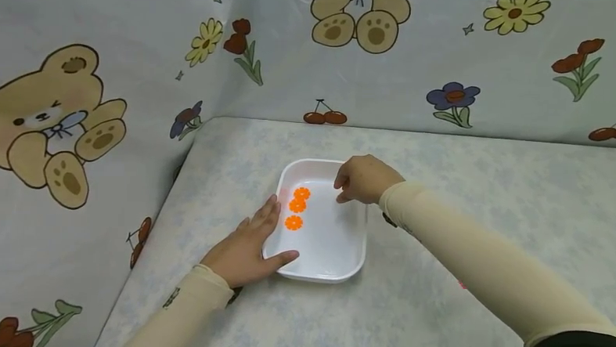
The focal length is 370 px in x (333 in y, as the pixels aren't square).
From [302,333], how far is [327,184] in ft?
0.98

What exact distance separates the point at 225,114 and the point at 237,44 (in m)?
0.21

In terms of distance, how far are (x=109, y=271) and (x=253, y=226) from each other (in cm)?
22.9

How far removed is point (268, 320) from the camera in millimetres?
586

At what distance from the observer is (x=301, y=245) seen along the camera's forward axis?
0.64 meters

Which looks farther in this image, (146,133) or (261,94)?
(261,94)

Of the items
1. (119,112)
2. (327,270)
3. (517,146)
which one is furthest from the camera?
(517,146)

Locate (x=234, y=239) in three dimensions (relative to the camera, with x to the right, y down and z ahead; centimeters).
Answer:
(-11.1, 11.1, 57.1)

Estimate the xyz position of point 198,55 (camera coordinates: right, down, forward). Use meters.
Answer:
(-0.167, -0.199, 0.555)

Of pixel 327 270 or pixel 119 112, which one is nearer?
pixel 119 112

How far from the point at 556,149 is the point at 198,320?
78.4 cm

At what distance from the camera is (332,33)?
2.113 ft

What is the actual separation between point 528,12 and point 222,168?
2.048 ft

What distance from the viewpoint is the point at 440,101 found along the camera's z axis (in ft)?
2.37

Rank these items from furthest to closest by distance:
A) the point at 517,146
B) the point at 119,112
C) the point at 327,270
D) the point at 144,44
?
1. the point at 517,146
2. the point at 327,270
3. the point at 119,112
4. the point at 144,44

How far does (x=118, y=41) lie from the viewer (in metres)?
0.40

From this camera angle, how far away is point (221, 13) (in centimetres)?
55.7

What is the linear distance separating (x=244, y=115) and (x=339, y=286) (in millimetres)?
477

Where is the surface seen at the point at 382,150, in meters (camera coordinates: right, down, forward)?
(0.161, -0.056, 0.790)

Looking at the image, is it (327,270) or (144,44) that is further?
(327,270)

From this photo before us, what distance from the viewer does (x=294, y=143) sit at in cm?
81.9

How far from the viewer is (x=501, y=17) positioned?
0.54 meters

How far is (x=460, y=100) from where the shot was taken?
0.72 m
